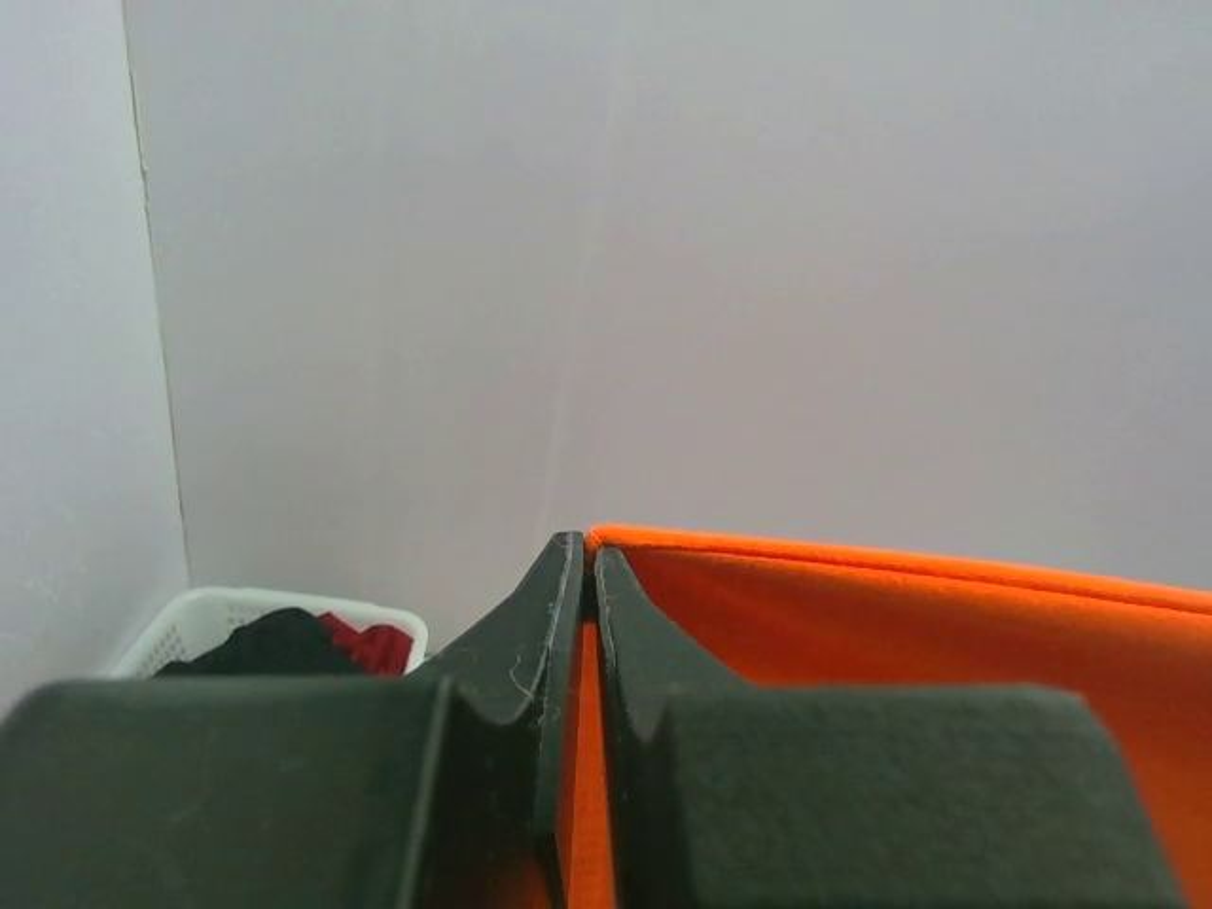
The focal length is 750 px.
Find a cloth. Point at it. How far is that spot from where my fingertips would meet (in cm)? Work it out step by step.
Where the fingertips would meet: at (584, 551), depth ≈ 14.9 cm
Cloth: at (381, 648), depth ≈ 74.2 cm
Ahead = object depth - fingertip depth = 74.2 - 14.9 = 59.3 cm
Right of the fingertips ≈ -20.8 cm
Down from the fingertips ≈ 16.9 cm
Distance = √(ahead² + right² + down²) = √(59.3² + (-20.8)² + 16.9²) = 65.1 cm
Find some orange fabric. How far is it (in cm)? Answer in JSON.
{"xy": [798, 614], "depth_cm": 13.9}
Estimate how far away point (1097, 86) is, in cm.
62.2
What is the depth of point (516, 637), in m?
0.091
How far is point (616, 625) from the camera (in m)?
0.095
